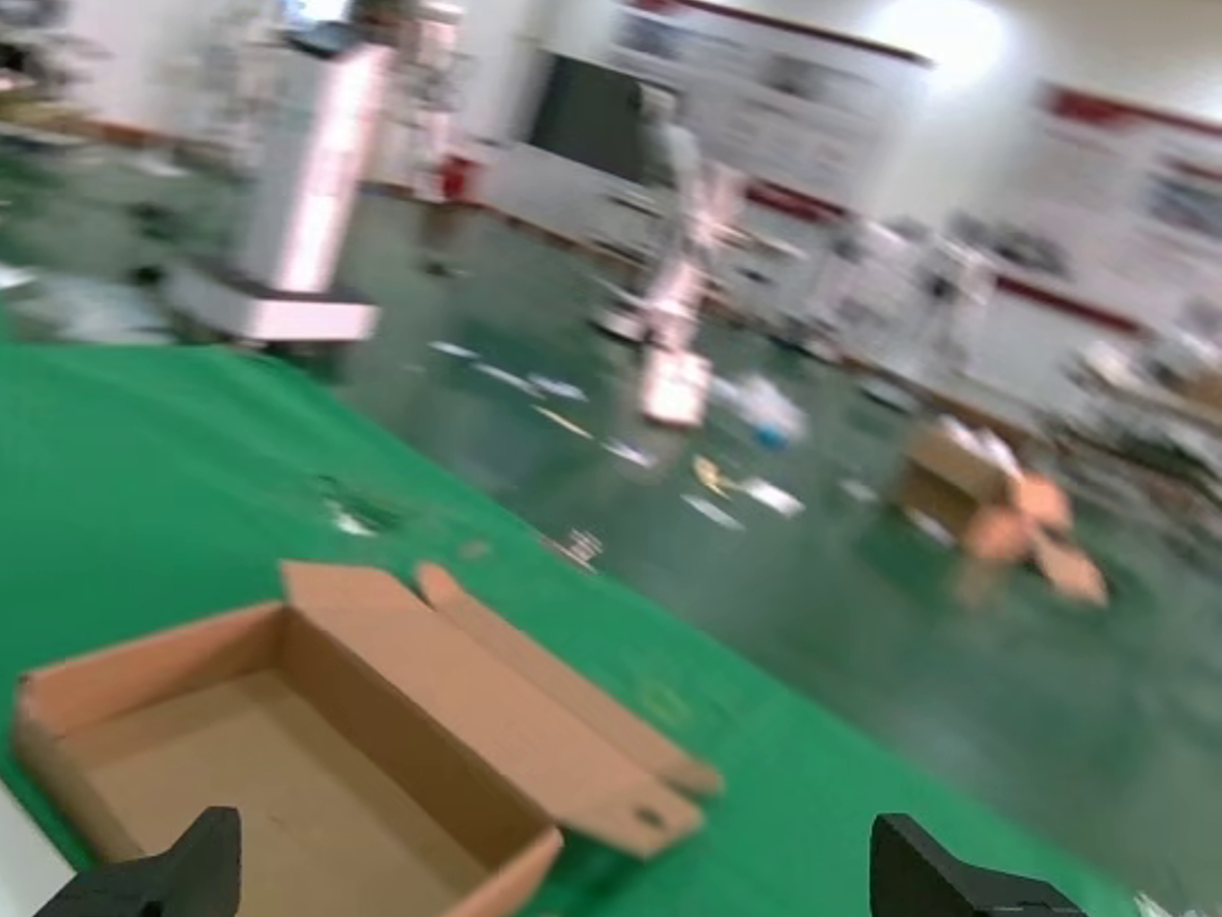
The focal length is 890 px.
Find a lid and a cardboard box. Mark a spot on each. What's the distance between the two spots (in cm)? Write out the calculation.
Lid: pixel (531, 741), depth ≈ 58.0 cm
Cardboard box: pixel (400, 760), depth ≈ 54.9 cm
Offset across the image ≈ 8.2 cm
Depth offset = 58.0 − 54.9 = 3.1 cm
Total distance = √(offset across the image² + depth offset²) = √(8.2² + 3.1²) = 8.8 cm
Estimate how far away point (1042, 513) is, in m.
3.950
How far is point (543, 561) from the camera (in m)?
0.906
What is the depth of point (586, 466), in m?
3.577
